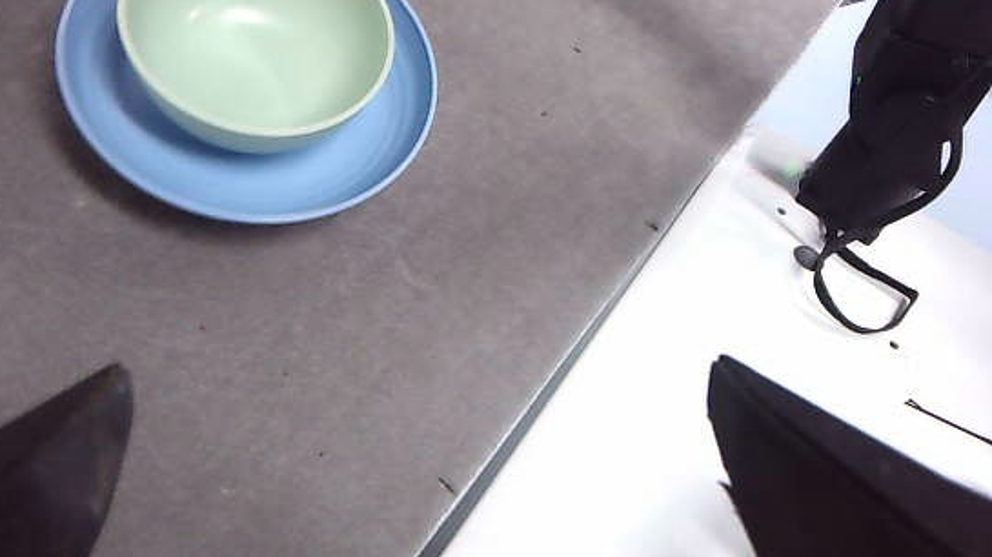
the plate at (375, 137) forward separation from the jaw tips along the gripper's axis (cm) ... 35.9
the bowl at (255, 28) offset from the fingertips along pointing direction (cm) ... 39.7
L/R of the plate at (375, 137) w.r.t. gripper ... left
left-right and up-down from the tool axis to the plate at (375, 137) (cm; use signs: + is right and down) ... -2.9, 7.3
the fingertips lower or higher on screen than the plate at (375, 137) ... lower
